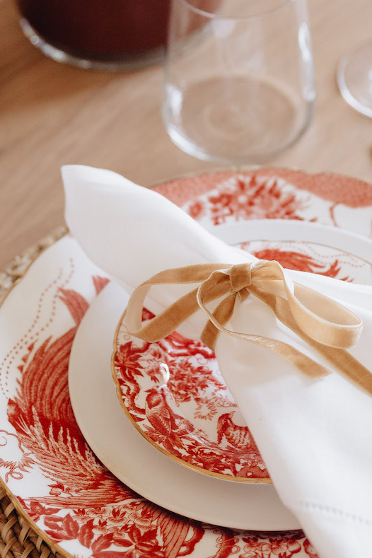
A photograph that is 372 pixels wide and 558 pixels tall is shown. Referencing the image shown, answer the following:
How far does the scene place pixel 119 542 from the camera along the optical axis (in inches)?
23.1

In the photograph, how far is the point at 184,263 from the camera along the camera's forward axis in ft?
2.10

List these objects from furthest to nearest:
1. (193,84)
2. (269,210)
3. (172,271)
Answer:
(193,84) > (269,210) > (172,271)

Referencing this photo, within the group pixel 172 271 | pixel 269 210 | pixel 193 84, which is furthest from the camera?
pixel 193 84

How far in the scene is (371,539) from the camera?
0.53m

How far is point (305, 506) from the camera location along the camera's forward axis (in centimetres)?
53

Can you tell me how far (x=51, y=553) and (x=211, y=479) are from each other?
10cm

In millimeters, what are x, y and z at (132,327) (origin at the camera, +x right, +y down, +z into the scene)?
(-32, 29, 631)

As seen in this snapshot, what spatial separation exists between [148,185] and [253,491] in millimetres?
305

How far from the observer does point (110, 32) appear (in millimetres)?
895

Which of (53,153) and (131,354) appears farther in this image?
(53,153)

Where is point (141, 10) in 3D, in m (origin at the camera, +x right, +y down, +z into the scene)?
(-0.04, -0.22, 0.88)

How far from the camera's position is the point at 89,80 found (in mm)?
927

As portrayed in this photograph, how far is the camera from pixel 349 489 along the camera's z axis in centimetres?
54

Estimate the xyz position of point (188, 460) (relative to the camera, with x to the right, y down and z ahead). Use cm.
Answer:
(0, 10, 60)

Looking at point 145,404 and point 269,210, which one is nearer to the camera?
point 145,404

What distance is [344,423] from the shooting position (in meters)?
0.57

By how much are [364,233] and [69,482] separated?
0.27 meters

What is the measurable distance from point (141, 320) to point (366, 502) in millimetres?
176

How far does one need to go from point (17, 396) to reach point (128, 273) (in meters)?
0.10

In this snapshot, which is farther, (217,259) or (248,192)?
(248,192)

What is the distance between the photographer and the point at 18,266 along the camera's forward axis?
0.77m

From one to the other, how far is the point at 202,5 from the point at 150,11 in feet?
0.15
